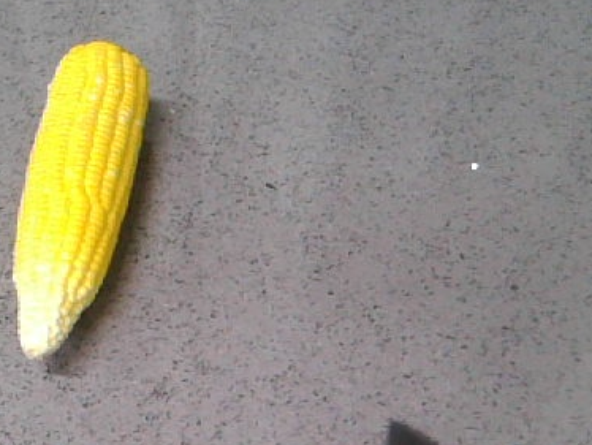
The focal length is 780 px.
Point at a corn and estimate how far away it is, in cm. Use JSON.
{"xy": [79, 176], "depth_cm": 34.6}
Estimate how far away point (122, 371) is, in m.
0.333
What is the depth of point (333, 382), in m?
0.327
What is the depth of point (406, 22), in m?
0.486
